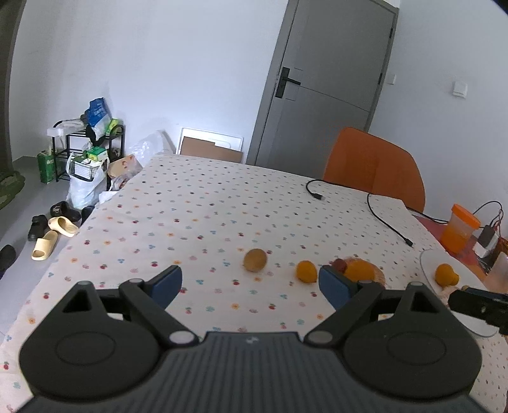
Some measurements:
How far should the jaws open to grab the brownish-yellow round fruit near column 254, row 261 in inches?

1 in.

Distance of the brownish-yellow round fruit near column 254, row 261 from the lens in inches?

10 in.

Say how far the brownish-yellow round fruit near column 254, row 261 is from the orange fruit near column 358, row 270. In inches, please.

5 in.

